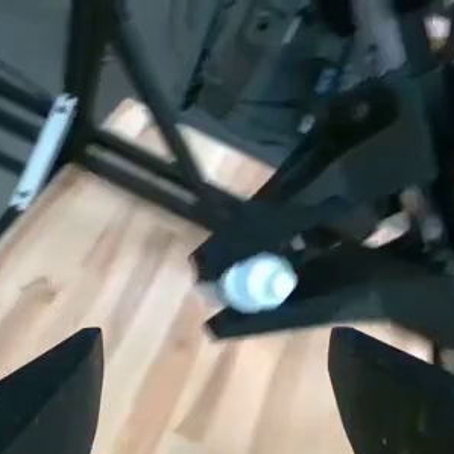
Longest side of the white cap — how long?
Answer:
1.0 in.
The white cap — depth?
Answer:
5.8 in.
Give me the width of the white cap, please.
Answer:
0.6 in.
